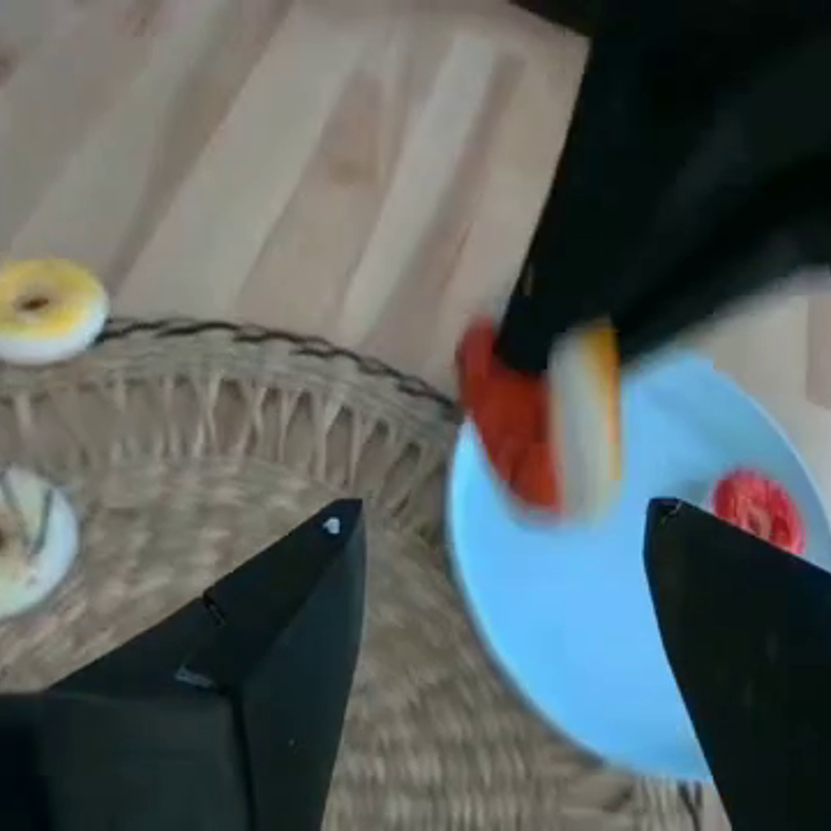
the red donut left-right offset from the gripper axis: Right 126 mm
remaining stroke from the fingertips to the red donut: 202 mm
